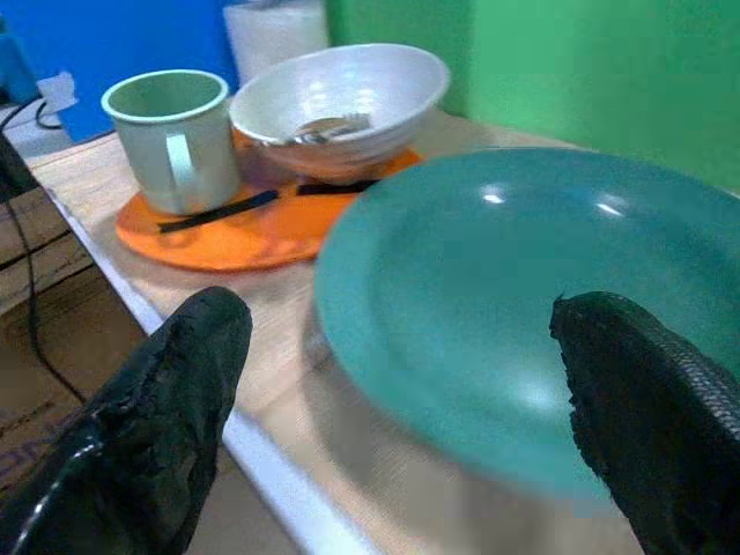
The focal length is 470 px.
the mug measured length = 105 millimeters
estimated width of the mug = 67 millimeters
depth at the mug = 300 millimeters
